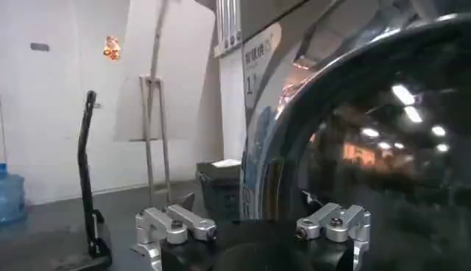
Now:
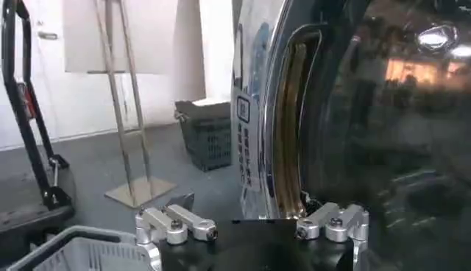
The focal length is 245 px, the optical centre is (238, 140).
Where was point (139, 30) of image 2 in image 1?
[172, 107]
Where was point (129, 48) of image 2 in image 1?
[164, 121]
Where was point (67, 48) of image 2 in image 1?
[116, 123]
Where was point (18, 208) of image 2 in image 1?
[66, 256]
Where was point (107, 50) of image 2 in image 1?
[147, 123]
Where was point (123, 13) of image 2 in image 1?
[161, 96]
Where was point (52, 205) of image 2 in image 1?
[95, 255]
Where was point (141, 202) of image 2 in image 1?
hidden
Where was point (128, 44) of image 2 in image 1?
[163, 118]
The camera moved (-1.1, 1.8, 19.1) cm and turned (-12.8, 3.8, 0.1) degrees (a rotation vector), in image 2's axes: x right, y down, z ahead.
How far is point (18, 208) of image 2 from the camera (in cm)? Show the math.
In image 1: (66, 256)
Lens distortion: small
Without the rotation = (66, 256) rotated by (12.8, -3.8, -0.1) degrees = (55, 199)
Parallax in x = 55 - 18 = 37 px
Pixels from centre = 55 - 238 = -183 px
Depth = (focal length · move right - pixels from centre · move ahead) / parallax = (245 · (-1.1) - (-183) · 19.1) / 37 = (-269.5 - (-3495.3)) / 37 = 3225.8 / 37 = 87.2 cm
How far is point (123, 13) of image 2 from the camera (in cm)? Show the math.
In image 1: (161, 96)
Lens distortion: small
Without the rotation = (161, 96) rotated by (12.8, -3.8, -0.1) degrees = (136, 34)
Parallax in y = 34 - 13 = 21 px
Pixels from centre = 34 - 140 = -106 px
Depth = (focal length · move down - pixels from centre · move ahead) / parallax = (245 · 1.8 - (-106) · 19.1) / 21 = (441 - (-2024.6)) / 21 = 2465.6 / 21 = 117.4 cm
